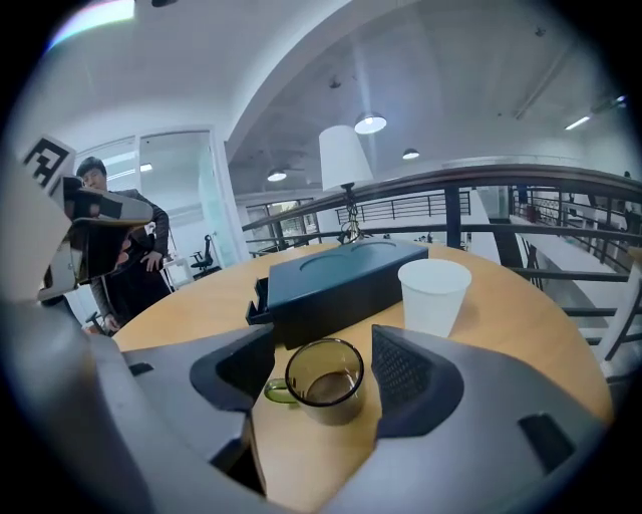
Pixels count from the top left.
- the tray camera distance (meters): 0.2
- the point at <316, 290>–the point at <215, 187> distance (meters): 2.1
